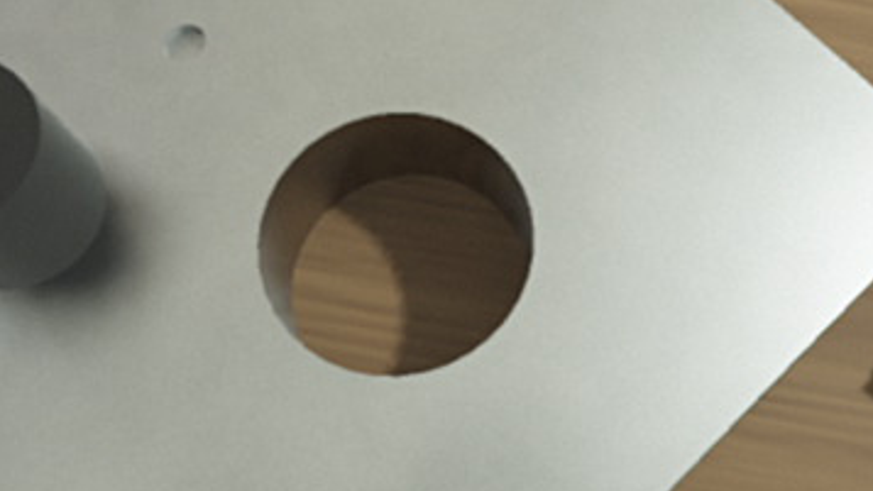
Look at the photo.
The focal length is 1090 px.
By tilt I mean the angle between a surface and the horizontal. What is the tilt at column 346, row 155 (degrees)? 90
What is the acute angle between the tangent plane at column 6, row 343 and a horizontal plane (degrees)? 0
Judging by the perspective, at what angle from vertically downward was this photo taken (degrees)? 17
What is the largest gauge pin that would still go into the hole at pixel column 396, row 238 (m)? 0.05
